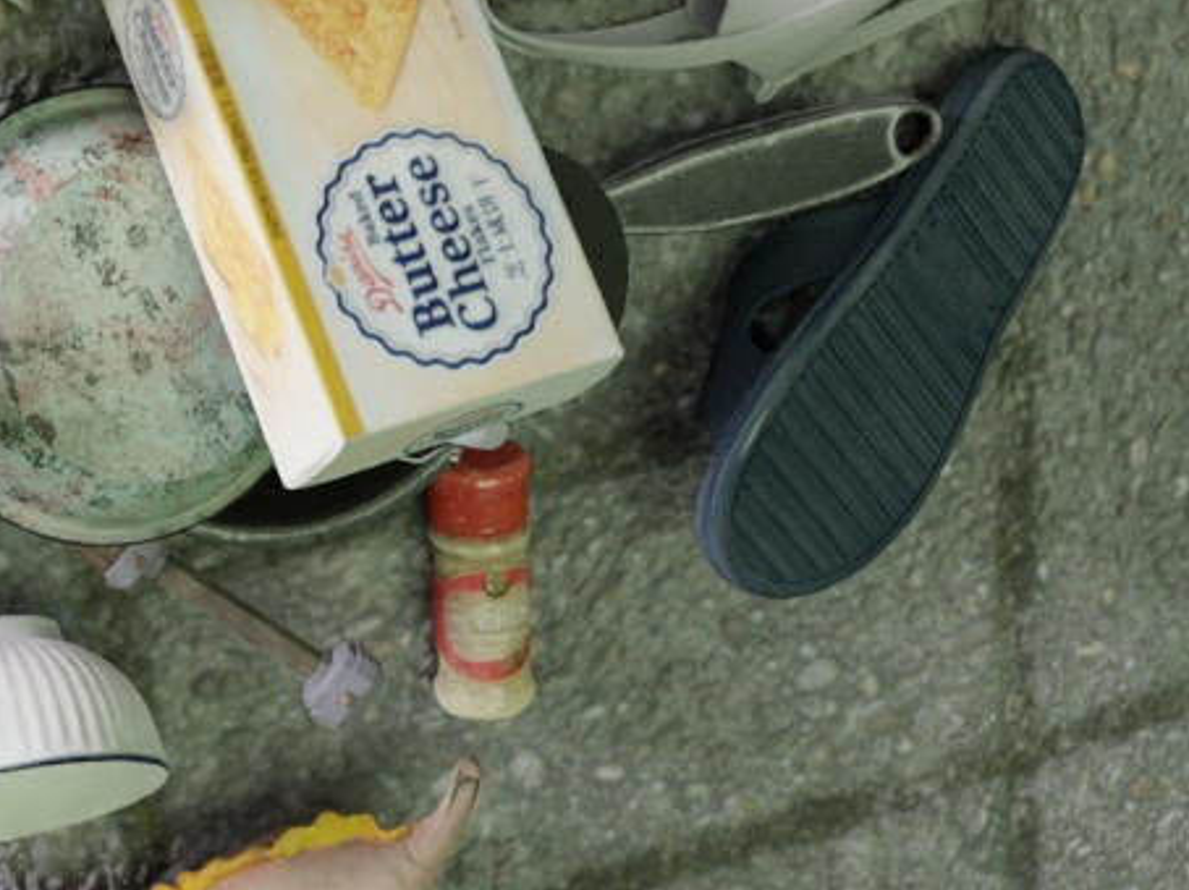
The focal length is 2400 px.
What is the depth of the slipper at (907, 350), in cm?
95.9
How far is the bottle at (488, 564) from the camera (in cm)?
94.0
